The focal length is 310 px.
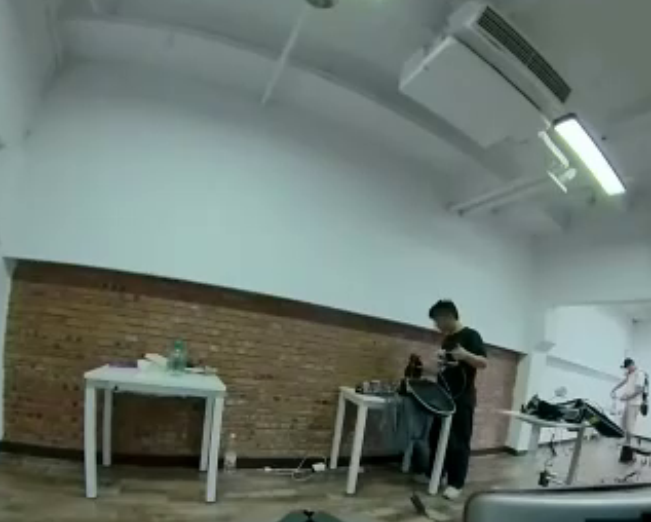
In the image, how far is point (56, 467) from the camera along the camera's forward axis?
51.62 inches

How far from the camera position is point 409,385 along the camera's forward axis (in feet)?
6.62

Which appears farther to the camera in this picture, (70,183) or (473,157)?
(473,157)

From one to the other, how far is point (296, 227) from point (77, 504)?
241.3 cm

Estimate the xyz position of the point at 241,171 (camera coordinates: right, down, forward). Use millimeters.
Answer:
(-636, -711, 2439)

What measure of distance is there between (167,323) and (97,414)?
0.84 m

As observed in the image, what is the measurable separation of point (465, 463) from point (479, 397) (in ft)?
4.83

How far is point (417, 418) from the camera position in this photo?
1.98 meters

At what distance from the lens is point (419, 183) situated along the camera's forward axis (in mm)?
3252

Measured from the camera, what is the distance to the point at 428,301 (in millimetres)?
2993

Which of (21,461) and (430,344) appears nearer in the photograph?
(21,461)

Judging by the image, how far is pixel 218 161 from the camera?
237.8 centimetres

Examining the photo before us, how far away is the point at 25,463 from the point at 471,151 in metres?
4.45

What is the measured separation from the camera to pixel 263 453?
2102 mm

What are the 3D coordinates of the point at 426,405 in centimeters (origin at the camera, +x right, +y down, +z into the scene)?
(71.0, 95.0, 190.4)

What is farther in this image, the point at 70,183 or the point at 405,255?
the point at 405,255

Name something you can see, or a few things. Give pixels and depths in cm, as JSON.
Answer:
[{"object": "brick wall", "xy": [267, 360], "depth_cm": 231.7}]

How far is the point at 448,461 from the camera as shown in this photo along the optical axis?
202.2 centimetres
